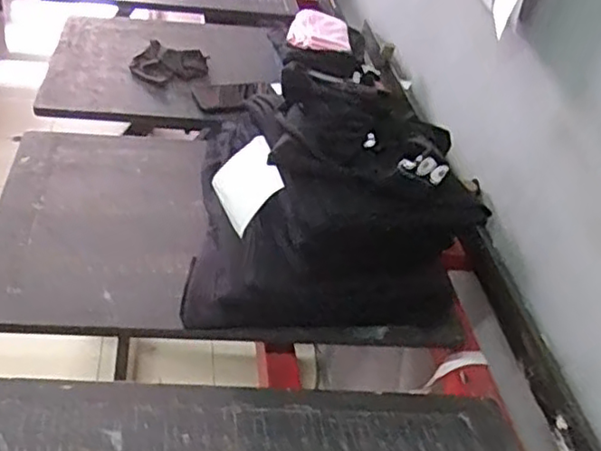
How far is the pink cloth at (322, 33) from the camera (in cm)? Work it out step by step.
Edges: (286, 36), (349, 42)
True size: about 11.6 cm
Apparent size = sqrt((349 - 286)^2 + (42 - 36)^2) = 63 px
Focal length: about 650 px
Depth = focal length * true size / apparent size = 650 * 11.6 / 63 = 119.7 cm
